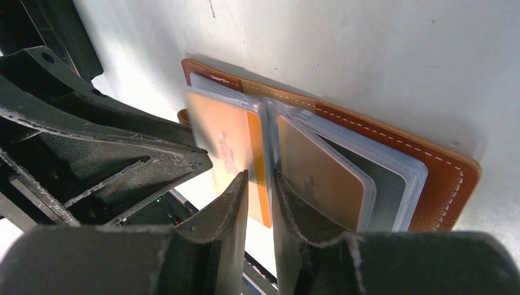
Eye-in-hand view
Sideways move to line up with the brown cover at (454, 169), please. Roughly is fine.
I'd say 0.06 m right.

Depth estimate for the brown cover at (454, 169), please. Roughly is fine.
Close to 0.08 m.

